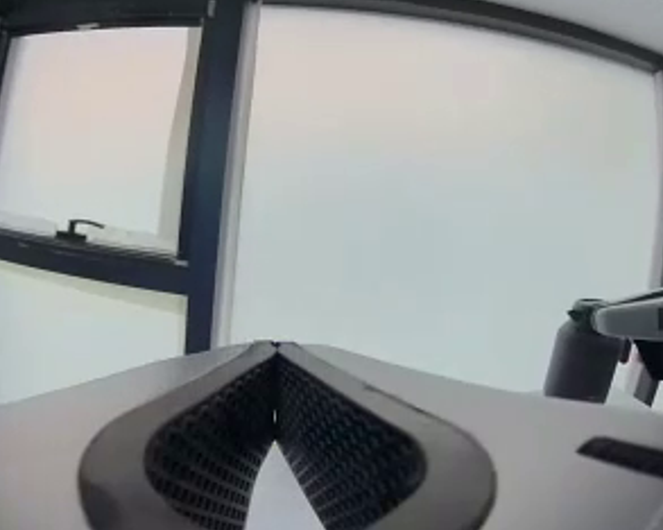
Input: Depth ordering question: the surface at (x=474, y=12) in front of the surface at (x=535, y=252) relative to the camera?
Output: Yes.
Input: What depth would a depth sensor at the camera report for the surface at (x=53, y=148)? Roughly is fine.
Output: 81cm.
Input: Kindly provide the distance between the surface at (x=53, y=148) and the surface at (x=535, y=252). Roughly is fine.
Output: 156cm.
Input: Could you estimate how far the surface at (x=331, y=166) is from the camera? Roughly is fine.
Output: 93cm.
